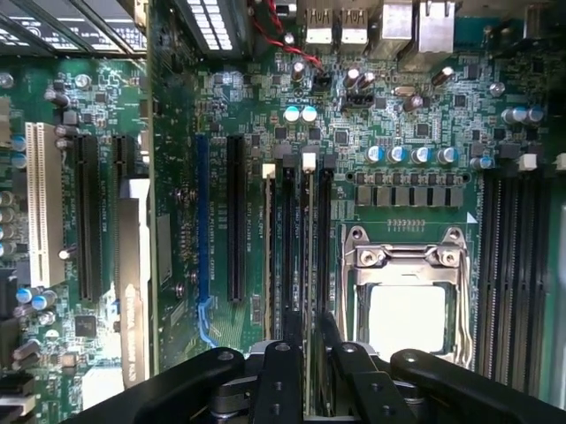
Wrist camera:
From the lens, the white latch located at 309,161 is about 175 millimetres away.
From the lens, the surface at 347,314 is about 197 millimetres away.
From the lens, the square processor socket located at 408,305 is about 193 millimetres away.
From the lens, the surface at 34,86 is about 187 millimetres away.
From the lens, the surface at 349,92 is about 189 millimetres away.
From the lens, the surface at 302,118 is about 187 millimetres away.
